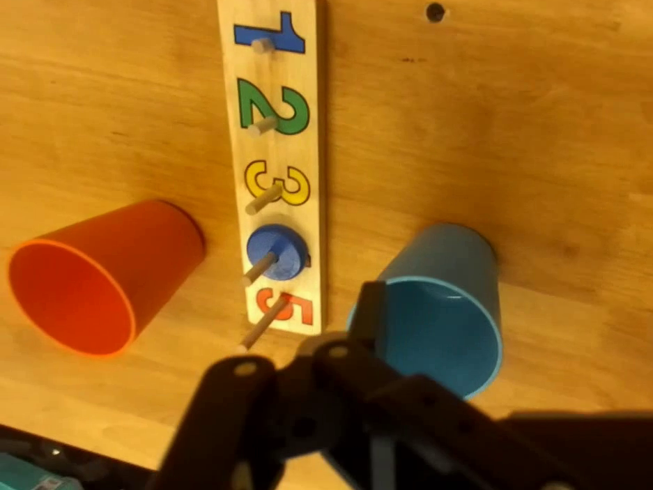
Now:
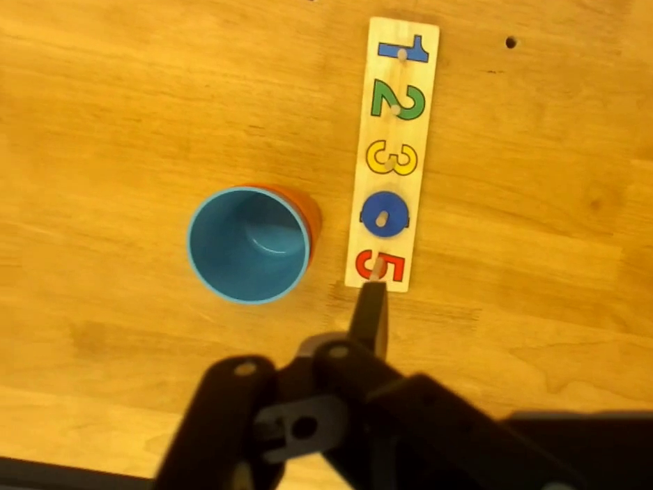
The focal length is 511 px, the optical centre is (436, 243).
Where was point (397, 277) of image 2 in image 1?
[306, 320]
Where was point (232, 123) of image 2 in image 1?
[92, 129]
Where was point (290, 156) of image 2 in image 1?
[166, 171]
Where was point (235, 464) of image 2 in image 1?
on the gripper
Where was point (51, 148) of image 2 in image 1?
out of view
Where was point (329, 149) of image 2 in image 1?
[209, 164]
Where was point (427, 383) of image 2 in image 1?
on the gripper
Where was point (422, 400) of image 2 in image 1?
on the gripper
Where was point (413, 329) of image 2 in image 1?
hidden
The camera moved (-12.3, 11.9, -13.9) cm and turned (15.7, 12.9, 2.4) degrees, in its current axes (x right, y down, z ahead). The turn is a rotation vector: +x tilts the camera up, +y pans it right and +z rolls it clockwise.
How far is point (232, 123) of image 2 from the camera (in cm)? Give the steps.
Same point in image 1: (92, 129)
Lens distortion: small
Corrected for the turn = (92, 129) rotated by (-15.7, -12.9, -2.4) degrees = (-100, 283)
Shift in x = -100 - 232 = -332 px
Pixels from centre = -100 - 436 = -536 px
Depth = (focal length * move right - pixels from centre * move ahead) / shift = (511 * (-12.3) - (-536) * (-13.9)) / (-332) = (-6285.3 - 7450.4) / (-332) = -13735.7 / (-332) = 41.4 cm
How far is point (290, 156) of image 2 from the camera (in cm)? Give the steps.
Same point in image 1: (166, 171)
Lens distortion: small
Corrected for the turn = (166, 171) rotated by (-15.7, -12.9, -2.4) degrees = (-6, 328)
Shift in x = -6 - 290 = -296 px
Pixels from centre = -6 - 436 = -442 px
Depth = (focal length * move right - pixels from centre * move ahead) / shift = (511 * (-12.3) - (-442) * (-13.9)) / (-296) = (-6285.3 - 6143.8) / (-296) = -12429.1 / (-296) = 42.0 cm
